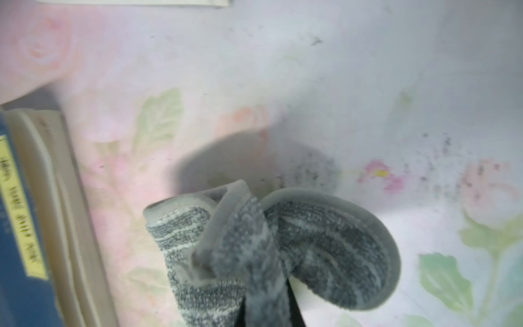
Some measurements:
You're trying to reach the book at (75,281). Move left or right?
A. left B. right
A. left
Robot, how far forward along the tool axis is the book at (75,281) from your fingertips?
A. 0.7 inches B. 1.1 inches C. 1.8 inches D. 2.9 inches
A. 0.7 inches
